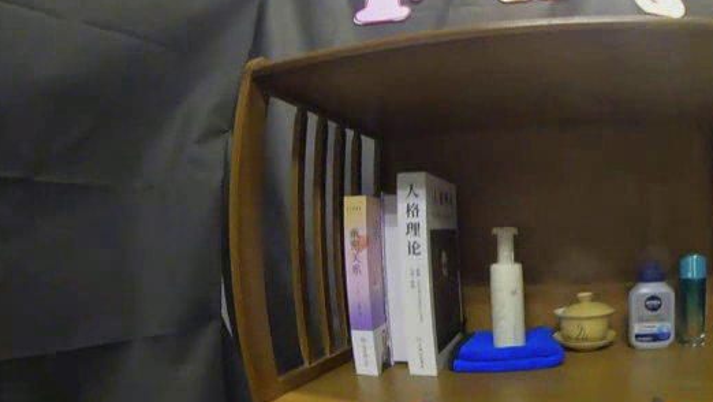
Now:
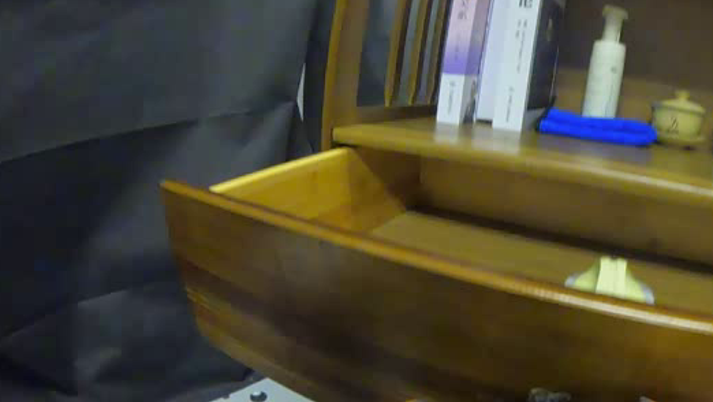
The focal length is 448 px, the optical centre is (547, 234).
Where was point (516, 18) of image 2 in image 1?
[409, 267]
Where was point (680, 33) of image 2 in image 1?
[571, 226]
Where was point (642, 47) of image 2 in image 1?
[537, 247]
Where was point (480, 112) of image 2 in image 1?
[395, 357]
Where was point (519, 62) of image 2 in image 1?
[421, 311]
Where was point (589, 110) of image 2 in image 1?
[499, 336]
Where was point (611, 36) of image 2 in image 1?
[505, 256]
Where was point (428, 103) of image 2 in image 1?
[345, 351]
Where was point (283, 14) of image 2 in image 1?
[192, 226]
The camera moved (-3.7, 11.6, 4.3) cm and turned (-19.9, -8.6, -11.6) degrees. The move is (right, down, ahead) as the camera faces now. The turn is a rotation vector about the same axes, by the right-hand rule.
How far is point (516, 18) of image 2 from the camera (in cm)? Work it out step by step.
In image 1: (409, 267)
Lens distortion: too large to triangulate
Depth by eye: about 43.9 cm
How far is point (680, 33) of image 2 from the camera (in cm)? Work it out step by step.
In image 1: (571, 226)
Lens distortion: too large to triangulate
Depth by eye: about 57.5 cm
